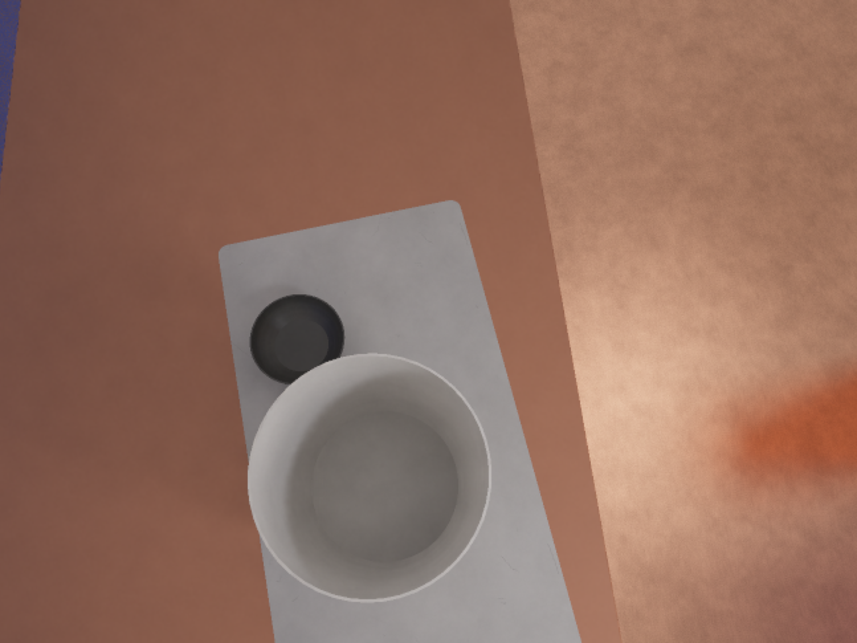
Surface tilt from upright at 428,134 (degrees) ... 90
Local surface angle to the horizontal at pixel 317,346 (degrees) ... 0
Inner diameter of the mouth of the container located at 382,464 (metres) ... 0.135
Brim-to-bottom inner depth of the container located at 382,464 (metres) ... 0.194
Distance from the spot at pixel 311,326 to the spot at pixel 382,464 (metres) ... 0.149
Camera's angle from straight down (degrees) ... 19
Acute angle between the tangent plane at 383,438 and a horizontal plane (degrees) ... 0
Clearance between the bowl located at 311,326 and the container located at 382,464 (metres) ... 0.042
